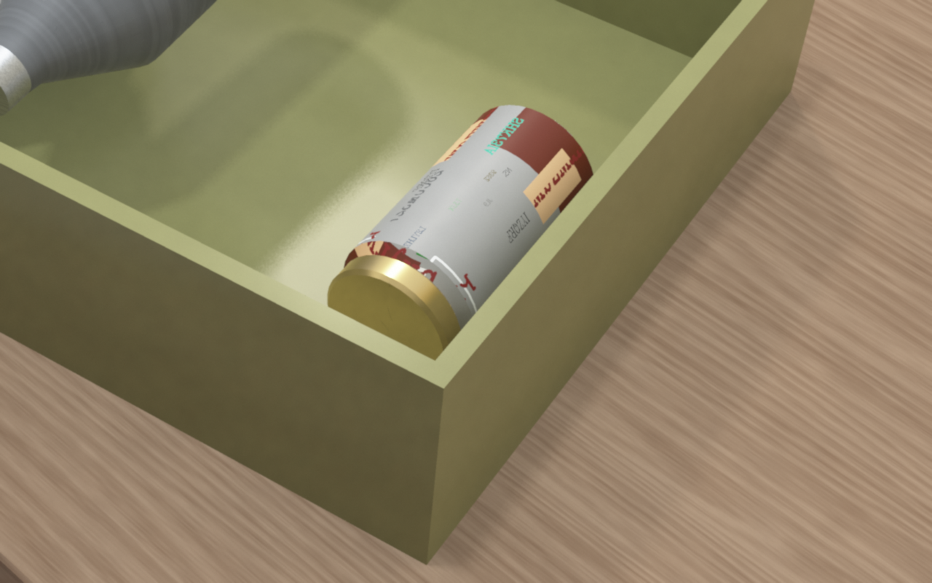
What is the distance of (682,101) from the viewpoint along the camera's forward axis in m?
0.848

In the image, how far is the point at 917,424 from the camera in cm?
87.9

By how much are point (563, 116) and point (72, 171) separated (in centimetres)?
27.2

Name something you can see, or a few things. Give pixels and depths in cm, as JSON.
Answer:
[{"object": "jar", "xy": [461, 229], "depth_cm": 84.3}]

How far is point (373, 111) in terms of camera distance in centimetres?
100.5

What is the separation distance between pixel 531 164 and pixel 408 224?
75mm

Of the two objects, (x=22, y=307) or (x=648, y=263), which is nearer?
(x=22, y=307)

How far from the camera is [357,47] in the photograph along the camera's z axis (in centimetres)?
104.4

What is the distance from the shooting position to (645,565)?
81.0 cm

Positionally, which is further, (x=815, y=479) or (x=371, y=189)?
(x=371, y=189)

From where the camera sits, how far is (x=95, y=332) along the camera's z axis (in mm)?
830

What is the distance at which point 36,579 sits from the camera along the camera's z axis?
78.2cm

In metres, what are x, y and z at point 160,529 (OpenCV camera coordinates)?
(-0.136, 0.106, 0.804)

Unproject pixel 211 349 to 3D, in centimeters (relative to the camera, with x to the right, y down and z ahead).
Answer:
(-11.1, 2.5, 78.7)

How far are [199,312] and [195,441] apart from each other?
0.294 feet

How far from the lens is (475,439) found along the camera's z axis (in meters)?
0.785

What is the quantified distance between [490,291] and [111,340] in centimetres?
17.6

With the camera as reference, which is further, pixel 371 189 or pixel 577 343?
pixel 371 189
